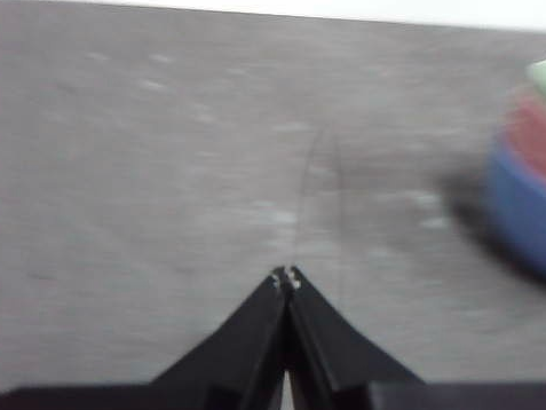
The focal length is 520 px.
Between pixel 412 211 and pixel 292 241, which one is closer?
pixel 292 241

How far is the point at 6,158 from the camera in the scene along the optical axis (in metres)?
0.37

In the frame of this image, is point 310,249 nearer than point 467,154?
Yes

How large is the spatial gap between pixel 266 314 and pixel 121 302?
194 mm

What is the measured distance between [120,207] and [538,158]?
0.850 feet

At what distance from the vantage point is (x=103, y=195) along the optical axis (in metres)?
0.35

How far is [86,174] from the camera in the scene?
36.7cm

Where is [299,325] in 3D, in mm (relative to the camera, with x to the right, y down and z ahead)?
(5, 23, 101)

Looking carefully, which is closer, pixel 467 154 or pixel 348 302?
pixel 348 302

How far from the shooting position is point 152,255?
1.022 ft

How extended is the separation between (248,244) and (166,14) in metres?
0.47

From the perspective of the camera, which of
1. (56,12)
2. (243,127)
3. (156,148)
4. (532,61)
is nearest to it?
(156,148)

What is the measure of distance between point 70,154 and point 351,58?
0.39m

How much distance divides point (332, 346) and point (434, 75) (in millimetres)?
616

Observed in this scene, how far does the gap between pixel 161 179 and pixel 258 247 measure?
3.79 inches

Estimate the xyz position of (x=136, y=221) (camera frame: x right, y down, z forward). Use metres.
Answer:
(-0.087, 0.010, 0.335)

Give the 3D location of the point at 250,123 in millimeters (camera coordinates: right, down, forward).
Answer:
(-21, -74, 468)

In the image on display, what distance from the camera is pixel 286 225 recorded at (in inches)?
13.89

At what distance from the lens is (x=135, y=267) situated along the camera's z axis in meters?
0.30

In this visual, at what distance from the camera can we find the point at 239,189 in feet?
1.25

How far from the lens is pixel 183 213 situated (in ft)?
1.14

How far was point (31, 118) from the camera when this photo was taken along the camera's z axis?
0.42 metres

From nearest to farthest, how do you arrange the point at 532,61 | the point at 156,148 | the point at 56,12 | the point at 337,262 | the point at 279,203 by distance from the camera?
the point at 337,262
the point at 279,203
the point at 156,148
the point at 56,12
the point at 532,61
